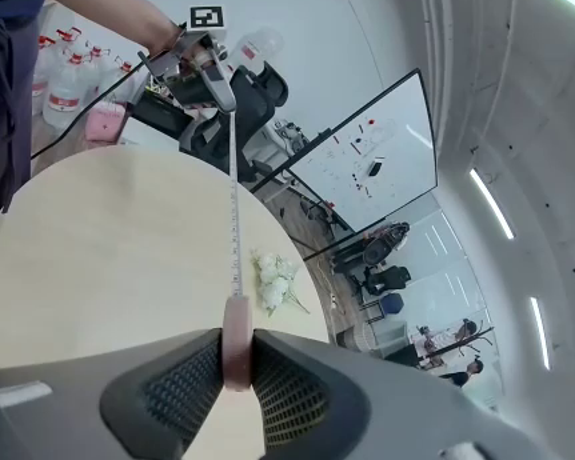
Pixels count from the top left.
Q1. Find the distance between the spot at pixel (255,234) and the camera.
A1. 27.4 in

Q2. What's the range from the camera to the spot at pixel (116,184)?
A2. 12.9 in

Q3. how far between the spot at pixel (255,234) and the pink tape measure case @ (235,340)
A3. 24.1 in

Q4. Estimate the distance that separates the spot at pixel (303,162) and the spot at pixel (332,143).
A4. 7.6 in

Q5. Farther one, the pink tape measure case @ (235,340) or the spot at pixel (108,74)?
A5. the spot at pixel (108,74)

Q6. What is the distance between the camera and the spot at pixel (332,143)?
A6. 42.5 in

